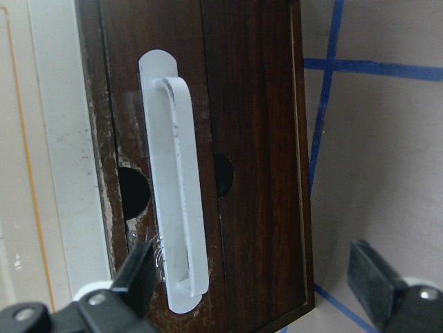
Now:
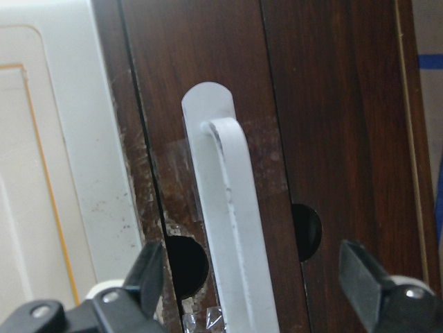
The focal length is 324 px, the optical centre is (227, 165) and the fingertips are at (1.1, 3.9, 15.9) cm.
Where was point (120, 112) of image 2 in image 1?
[89, 61]
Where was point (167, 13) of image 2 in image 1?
out of view
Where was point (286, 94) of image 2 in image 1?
[214, 69]
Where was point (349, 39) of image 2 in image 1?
[259, 38]
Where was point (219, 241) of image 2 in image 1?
[160, 174]
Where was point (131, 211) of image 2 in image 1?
[90, 144]
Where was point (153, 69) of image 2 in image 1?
[118, 32]
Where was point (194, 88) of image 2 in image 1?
[149, 52]
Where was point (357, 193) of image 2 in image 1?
[259, 151]
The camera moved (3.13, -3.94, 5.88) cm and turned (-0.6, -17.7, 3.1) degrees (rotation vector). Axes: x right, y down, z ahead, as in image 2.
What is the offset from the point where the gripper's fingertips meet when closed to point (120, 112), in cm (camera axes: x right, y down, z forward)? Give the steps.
In image 1: (89, 61)
Lens distortion: small
Without the rotation = (89, 61) rotated by (0.6, 17.7, -3.1) degrees = (191, 70)
Parallax in x = 191 - 120 = 71 px
Pixels from centre = 191 - 227 = -36 px
Depth = (focal length * move right - pixels from centre * move ahead) / parallax = (324 * 3.13 - (-36) * 5.88) / 71 = (1014.12 - (-211.68)) / 71 = 1225.8 / 71 = 17.3 cm
Right of the camera = (x - centre x) * depth / focal length = (120 - 227) * 17.3 / 324 = -5.7 cm
Down from the camera = (y - centre y) * depth / focal length = (112 - 165) * 17.3 / 324 = -2.8 cm
Offset = (right, down, depth) - fingertips = (-5.7, -2.8, 17.3) - (1.1, 3.9, 15.9) = (-6.8, -6.7, 1.4) cm
Is that point where the fingertips would close? no
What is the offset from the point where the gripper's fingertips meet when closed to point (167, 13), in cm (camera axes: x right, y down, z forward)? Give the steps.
In image 1: out of view, so can't triangulate
Depth ~ 17.7 cm
Right of the camera = (x - centre x) * depth / focal length = (167 - 227) * 17.7 / 324 = -3.3 cm
Down from the camera = (y - centre y) * depth / focal length = (13 - 165) * 17.7 / 324 = -8.3 cm
Offset = (right, down, depth) - fingertips = (-3.3, -8.3, 17.7) - (1.1, 3.9, 15.9) = (-4.4, -12.2, 1.8) cm
Is that point where the fingertips would close? no
